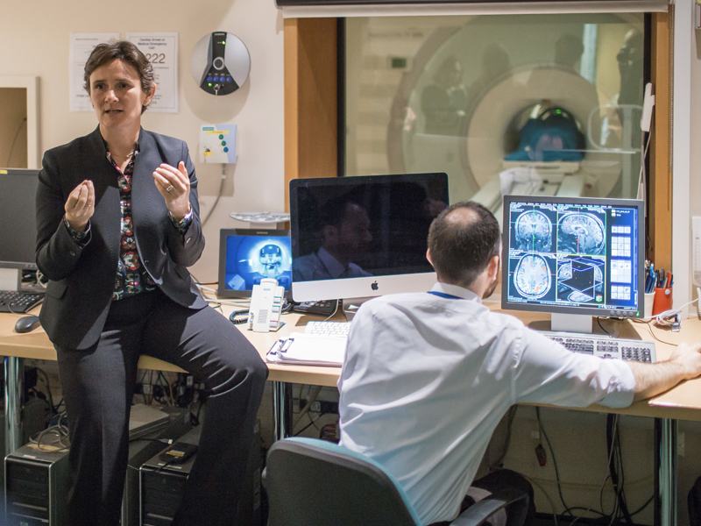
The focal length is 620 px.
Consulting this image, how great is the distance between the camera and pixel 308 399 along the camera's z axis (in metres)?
2.55

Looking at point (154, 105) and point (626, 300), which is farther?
point (154, 105)

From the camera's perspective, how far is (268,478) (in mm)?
1077

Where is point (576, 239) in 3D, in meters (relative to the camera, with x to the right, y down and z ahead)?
(0.66, -0.07, 1.83)

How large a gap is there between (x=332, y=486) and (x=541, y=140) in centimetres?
184

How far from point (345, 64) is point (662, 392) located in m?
1.81

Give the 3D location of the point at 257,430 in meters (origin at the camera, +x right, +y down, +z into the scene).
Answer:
(-0.31, 0.55, 2.06)

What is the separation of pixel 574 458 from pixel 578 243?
3.01 ft

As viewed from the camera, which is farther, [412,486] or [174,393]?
[174,393]

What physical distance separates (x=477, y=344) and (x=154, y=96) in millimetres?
1924

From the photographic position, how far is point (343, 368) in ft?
4.26

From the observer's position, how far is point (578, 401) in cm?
128

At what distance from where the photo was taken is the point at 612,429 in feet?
7.30

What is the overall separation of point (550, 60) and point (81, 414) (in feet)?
6.74

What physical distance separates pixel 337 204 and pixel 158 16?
3.94 feet

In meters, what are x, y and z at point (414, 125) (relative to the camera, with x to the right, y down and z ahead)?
(0.27, -0.57, 2.58)

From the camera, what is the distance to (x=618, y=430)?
2.24 meters

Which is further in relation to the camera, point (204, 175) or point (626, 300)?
point (204, 175)

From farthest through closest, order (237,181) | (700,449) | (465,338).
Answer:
1. (237,181)
2. (700,449)
3. (465,338)

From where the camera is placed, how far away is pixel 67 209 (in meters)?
1.63

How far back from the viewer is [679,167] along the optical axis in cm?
206

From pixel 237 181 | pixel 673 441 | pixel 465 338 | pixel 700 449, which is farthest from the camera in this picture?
pixel 237 181

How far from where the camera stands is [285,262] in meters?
2.33
